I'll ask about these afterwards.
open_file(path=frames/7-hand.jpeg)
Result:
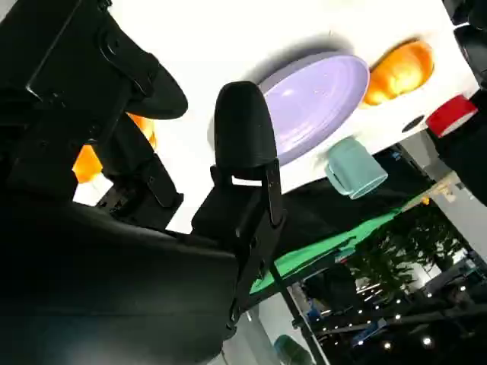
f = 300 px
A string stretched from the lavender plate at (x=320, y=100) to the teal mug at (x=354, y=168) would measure 8 inches.
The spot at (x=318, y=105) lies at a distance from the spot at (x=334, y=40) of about 4 inches.
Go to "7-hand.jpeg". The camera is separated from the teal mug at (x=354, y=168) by 21 inches.
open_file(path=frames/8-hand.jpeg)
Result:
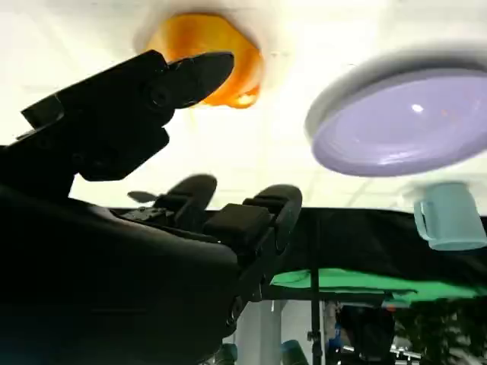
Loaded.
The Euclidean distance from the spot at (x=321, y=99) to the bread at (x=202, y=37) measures 5 inches.
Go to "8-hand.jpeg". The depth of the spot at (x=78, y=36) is 9 inches.
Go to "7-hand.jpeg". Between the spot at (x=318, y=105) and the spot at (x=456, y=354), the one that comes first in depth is the spot at (x=318, y=105).
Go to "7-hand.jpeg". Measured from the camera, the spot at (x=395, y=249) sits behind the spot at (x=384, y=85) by 137 inches.
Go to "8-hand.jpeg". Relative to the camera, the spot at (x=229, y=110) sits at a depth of 13 inches.
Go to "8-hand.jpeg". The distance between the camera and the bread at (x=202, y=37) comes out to 8 inches.
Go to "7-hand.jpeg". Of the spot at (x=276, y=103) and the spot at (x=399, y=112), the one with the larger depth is the spot at (x=399, y=112).
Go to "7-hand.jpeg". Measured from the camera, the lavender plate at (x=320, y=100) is 15 inches away.
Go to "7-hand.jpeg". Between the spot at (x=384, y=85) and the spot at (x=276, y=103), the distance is 6 inches.
